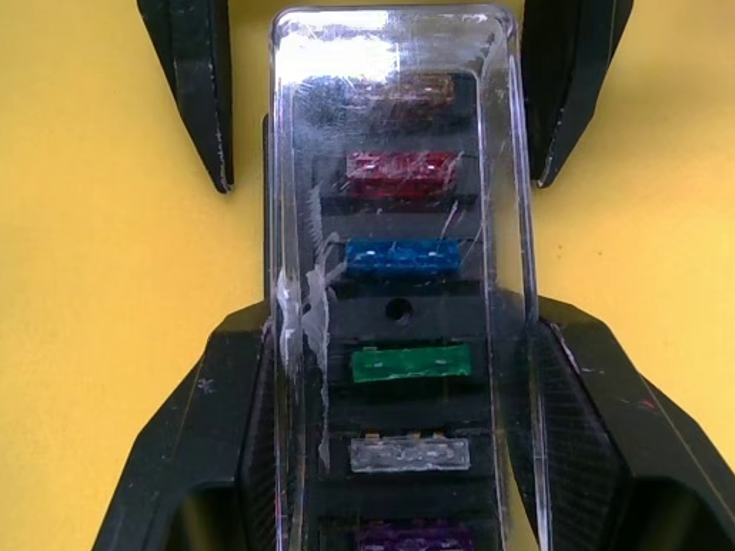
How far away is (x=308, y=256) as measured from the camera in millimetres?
94

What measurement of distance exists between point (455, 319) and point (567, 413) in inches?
0.99

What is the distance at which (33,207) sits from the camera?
11.6cm

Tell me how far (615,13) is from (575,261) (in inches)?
1.99

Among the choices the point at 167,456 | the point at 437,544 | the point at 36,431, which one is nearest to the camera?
the point at 167,456

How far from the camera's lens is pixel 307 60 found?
0.10m

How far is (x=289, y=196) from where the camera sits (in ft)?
0.31

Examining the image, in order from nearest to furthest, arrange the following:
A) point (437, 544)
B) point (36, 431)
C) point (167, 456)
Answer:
point (167, 456)
point (437, 544)
point (36, 431)

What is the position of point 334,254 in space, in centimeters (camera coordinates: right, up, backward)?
(-0.6, 0.3, -9.4)

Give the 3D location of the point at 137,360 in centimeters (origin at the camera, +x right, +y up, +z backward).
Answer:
(-4.8, -1.8, -11.5)

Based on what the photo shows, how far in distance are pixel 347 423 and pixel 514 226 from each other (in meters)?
0.04

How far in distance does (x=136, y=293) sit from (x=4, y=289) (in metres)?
0.03

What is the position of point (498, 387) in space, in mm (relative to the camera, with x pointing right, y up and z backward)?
(21, -18, -92)

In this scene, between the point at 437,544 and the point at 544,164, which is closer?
the point at 437,544

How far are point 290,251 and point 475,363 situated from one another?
35 millimetres

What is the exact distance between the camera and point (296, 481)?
0.295 ft

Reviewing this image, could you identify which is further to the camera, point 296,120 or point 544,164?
point 544,164

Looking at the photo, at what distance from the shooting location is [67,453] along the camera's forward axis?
11.2cm

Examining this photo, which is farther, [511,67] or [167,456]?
[511,67]

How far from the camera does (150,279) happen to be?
4.58 inches

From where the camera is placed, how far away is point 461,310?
0.09 m

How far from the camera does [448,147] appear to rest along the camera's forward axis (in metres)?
0.10

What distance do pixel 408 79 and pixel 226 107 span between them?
0.132 ft
